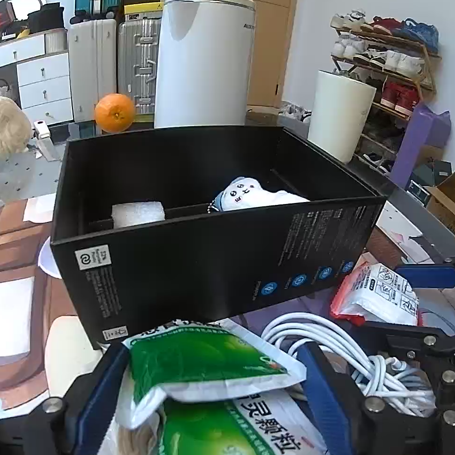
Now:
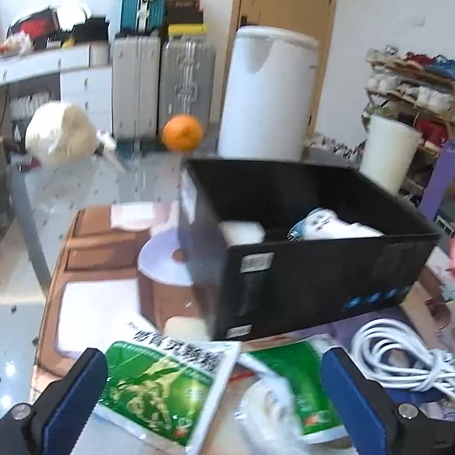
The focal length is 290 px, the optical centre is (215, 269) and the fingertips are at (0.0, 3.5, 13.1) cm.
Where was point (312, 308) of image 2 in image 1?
[209, 299]
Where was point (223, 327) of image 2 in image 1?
[96, 330]
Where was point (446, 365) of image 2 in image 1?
[392, 379]
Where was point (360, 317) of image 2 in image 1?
[283, 304]
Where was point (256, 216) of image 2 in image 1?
[161, 195]
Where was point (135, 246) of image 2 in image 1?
[39, 241]
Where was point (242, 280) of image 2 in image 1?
[87, 279]
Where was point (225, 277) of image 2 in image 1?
[64, 277]
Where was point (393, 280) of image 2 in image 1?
[322, 256]
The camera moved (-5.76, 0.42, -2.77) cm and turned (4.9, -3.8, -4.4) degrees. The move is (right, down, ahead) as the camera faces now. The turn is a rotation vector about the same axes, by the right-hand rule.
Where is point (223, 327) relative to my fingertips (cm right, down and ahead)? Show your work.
In image 1: (96, 330)
Lens distortion: too large to triangulate
Depth by eye ≈ 16.3 cm
Right of the camera = (x − centre x) × depth / focal length = (223 − 215) × 16.3 / 290 = 0.4 cm
Down from the camera = (y − centre y) × depth / focal length = (327 − 269) × 16.3 / 290 = 3.3 cm
Offset = (right, down, depth) − fingertips = (0.4, 3.3, 16.3) − (0.0, 3.5, 13.1) = (0.4, -0.2, 3.2) cm
Between the fingers? no
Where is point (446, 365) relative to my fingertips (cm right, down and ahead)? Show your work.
In image 1: (392, 379)
Lens distortion: too large to triangulate
Depth by eye ≈ 13.7 cm
Right of the camera ≈ 15.2 cm
Down from the camera ≈ 6.3 cm
Offset = (right, down, depth) − fingertips = (15.2, 6.3, 13.7) − (0.0, 3.5, 13.1) = (15.2, 2.8, 0.6) cm
Between the fingers? no
